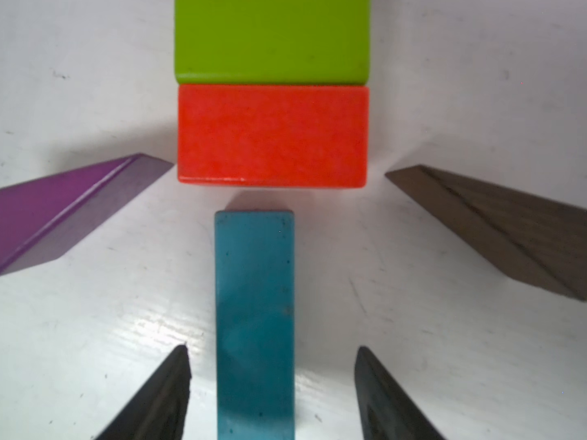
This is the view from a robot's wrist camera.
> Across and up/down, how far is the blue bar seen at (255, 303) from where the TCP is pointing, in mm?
left 4 mm and up 11 mm
